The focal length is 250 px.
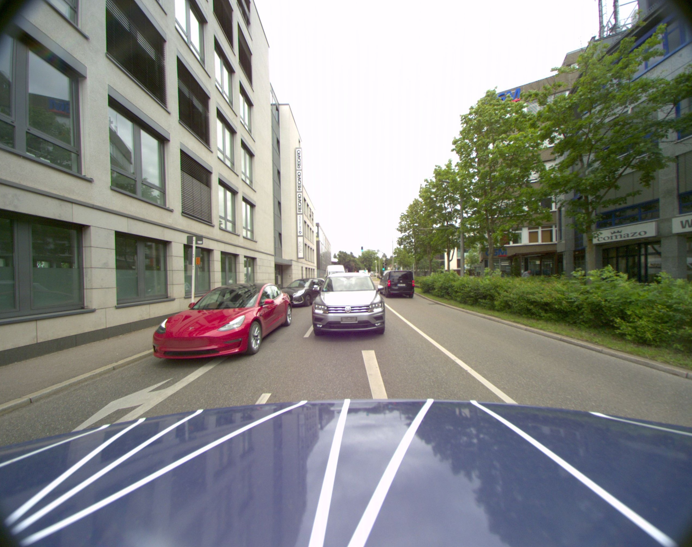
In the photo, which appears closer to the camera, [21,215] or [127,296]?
[21,215]

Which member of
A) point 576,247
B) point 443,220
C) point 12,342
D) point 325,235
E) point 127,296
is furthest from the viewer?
point 325,235

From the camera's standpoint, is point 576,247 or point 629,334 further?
point 576,247

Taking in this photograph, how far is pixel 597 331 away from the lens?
18.2 feet

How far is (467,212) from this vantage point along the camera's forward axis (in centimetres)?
2235

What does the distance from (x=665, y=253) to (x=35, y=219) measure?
22625 mm

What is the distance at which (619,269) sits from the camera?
18774mm

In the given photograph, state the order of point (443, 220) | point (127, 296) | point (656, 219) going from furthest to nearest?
point (443, 220)
point (656, 219)
point (127, 296)

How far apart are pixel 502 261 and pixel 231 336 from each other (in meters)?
30.1

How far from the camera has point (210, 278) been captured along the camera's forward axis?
11205 mm

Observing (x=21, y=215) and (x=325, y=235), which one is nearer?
(x=21, y=215)

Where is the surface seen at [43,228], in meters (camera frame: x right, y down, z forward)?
(-6.28, -0.92, 5.17)

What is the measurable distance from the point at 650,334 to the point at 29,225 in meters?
12.0

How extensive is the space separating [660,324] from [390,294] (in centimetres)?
1106

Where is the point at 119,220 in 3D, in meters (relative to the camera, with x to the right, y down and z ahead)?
(-6.07, -1.42, 6.67)

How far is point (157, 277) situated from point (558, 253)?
30.0 meters

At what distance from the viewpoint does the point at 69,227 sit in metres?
5.50

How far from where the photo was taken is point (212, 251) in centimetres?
1117

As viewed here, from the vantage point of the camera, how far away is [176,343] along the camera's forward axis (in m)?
4.21

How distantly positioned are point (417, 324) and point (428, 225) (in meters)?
26.8

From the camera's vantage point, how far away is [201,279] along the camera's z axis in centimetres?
1060

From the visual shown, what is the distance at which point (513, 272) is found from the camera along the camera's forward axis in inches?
886

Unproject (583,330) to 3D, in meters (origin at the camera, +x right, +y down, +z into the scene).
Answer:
(5.67, 1.35, 5.79)
